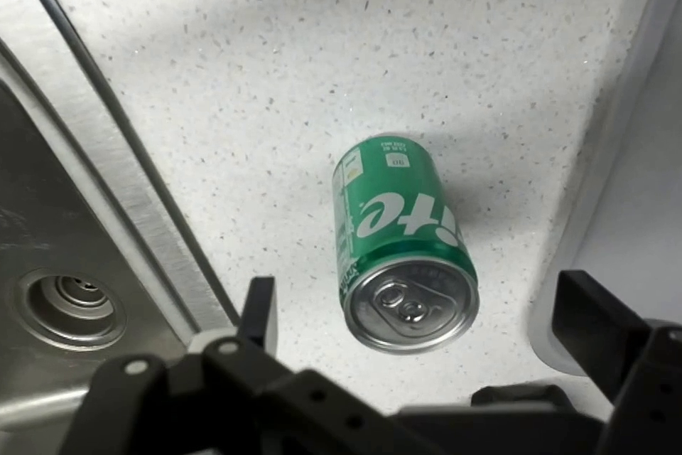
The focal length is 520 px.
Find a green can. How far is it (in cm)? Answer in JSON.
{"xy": [403, 261], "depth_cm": 19.4}
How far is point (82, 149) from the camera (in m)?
0.279
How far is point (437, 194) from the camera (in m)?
0.233
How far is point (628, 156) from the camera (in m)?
0.280
